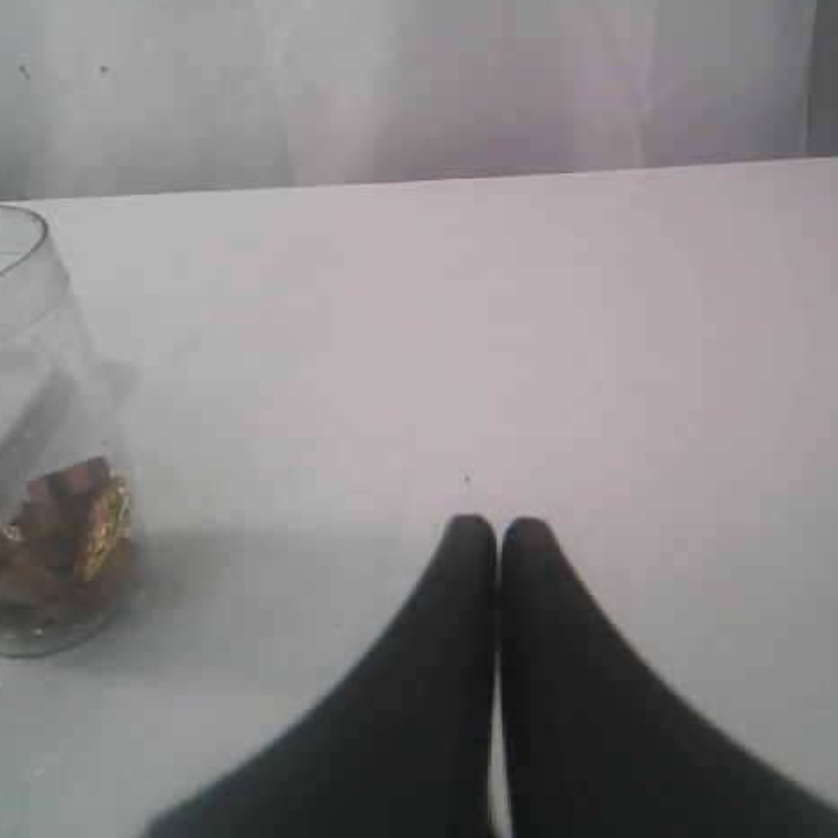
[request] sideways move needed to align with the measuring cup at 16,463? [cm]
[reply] left: 13.5 centimeters
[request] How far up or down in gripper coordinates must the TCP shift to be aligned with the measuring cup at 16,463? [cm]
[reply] down: 4.0 centimeters
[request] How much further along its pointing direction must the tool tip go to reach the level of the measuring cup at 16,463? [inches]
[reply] 5.1 inches
